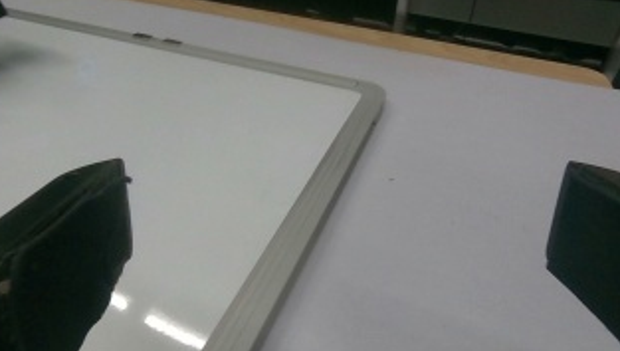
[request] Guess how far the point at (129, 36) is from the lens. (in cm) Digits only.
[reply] 38.9
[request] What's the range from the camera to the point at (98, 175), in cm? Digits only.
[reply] 7.7
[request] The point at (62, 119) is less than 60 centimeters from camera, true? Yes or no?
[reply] Yes
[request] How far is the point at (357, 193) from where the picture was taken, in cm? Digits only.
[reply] 24.7
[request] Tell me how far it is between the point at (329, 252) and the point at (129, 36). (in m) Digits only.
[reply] 0.301
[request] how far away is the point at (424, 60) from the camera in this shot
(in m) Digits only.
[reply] 0.398
